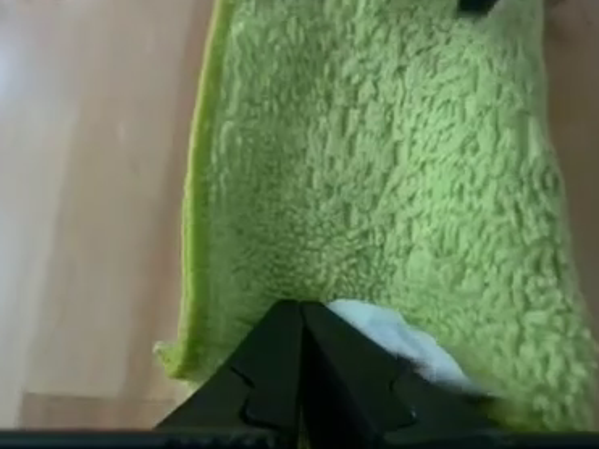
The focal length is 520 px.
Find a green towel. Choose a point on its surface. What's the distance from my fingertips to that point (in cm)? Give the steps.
Where the fingertips would meet: pixel (307, 327), depth ~ 11.0 cm
Green towel: pixel (375, 193), depth ~ 11.4 cm
Ahead = object depth - fingertip depth = 11.4 - 11.0 = 0.4 cm
Right of the fingertips ~ 1.5 cm
Down from the fingertips ~ -2.9 cm
Straight-line distance = sqrt(ahead**2 + right**2 + down**2) = sqrt(0.4**2 + 1.5**2 + (-2.9)**2) = 3.3 cm
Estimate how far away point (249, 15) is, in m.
0.12
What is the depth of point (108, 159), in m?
0.16
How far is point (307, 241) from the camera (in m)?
0.11
